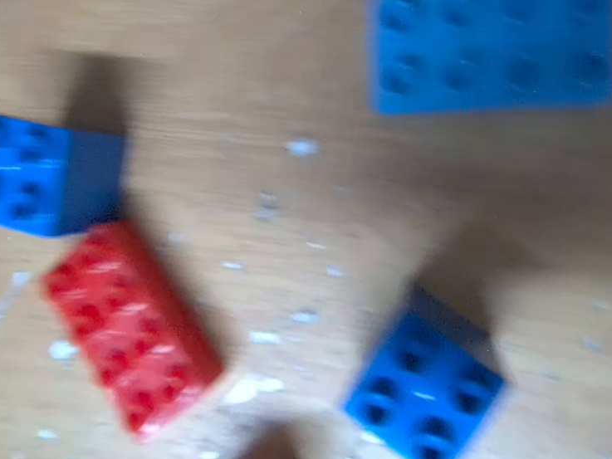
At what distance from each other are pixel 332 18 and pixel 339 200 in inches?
2.16

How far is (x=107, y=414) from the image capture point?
20.7 centimetres

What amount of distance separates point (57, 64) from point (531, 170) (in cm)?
16.8

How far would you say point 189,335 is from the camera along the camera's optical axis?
18.8cm

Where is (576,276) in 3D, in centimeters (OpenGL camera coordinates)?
(7.9, -1.3, -16.9)

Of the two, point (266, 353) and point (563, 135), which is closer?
point (563, 135)

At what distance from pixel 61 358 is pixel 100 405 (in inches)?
0.89

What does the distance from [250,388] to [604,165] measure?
0.130 meters

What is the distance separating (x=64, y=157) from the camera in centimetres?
16.3

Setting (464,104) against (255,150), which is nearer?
(464,104)

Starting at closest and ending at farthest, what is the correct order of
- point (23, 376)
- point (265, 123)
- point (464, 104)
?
point (464, 104) → point (265, 123) → point (23, 376)

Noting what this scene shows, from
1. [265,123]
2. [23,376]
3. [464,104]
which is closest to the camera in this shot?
[464,104]

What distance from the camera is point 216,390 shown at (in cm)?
19.8

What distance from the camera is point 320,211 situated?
0.184 metres

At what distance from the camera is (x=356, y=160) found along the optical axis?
0.180 m

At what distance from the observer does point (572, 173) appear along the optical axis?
16.8 centimetres

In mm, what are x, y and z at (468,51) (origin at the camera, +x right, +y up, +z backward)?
(44, 46, -153)

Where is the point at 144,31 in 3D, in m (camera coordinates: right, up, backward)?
(-0.058, 0.066, -0.193)

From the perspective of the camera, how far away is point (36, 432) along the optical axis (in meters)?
0.215

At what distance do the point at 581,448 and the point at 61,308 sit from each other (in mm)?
168

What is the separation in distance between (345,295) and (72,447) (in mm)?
120

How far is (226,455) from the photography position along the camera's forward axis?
0.199 m

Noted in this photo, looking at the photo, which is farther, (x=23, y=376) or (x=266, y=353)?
(x=23, y=376)
